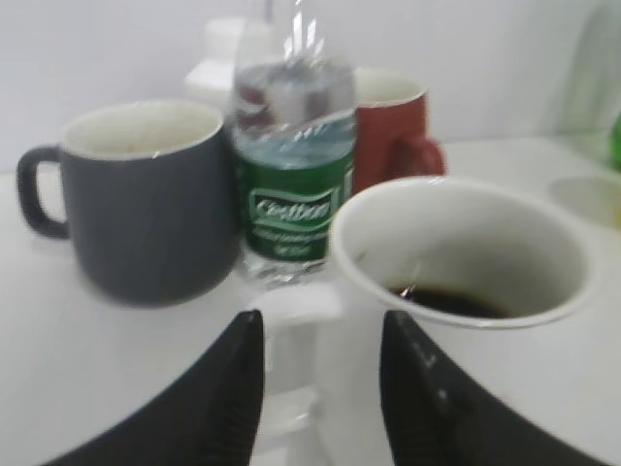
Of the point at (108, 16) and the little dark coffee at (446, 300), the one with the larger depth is the point at (108, 16).
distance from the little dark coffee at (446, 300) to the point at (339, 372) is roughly 2.8 in
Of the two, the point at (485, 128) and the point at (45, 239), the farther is the point at (485, 128).
